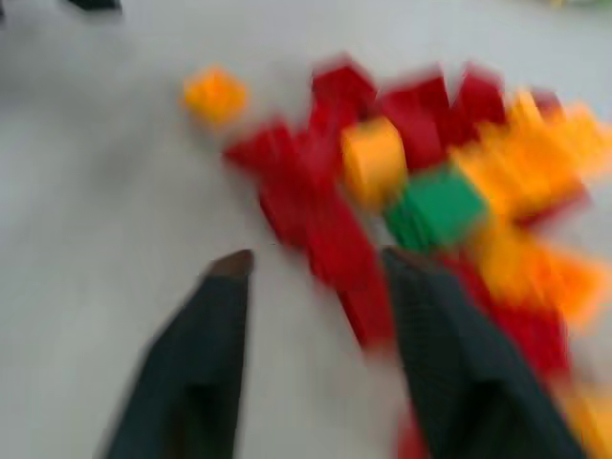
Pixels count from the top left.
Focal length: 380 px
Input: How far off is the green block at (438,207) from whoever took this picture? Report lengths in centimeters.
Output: 16.6 centimeters.
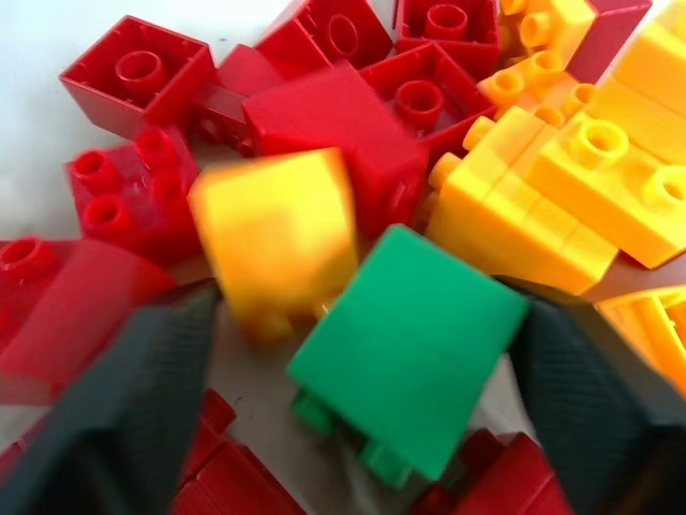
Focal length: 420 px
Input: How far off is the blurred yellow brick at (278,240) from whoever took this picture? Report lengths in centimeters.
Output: 8.9 centimeters.
